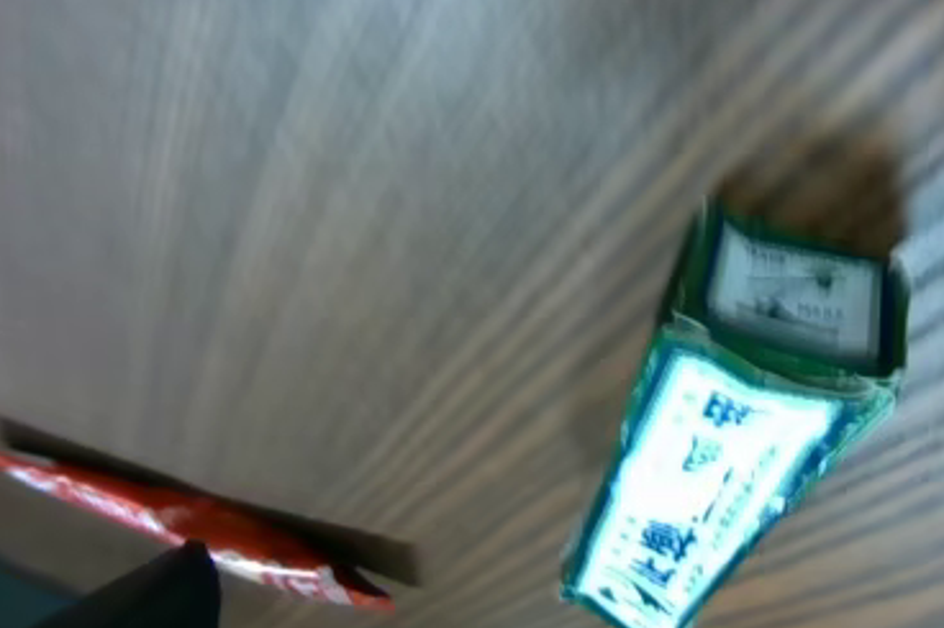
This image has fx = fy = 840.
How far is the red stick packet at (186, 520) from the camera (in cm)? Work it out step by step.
Real size ≈ 13.2 cm
Endpoints: (27, 456), (388, 603)
Size in the image = √((388 - 27)² + (603 - 456)²) = 390 px
Distance from the camera = focal length × real size / size in the image = 840 × 13.2 / 390 = 28.4 cm
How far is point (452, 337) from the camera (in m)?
0.169
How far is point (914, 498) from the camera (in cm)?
16.3
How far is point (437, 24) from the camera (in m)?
0.118
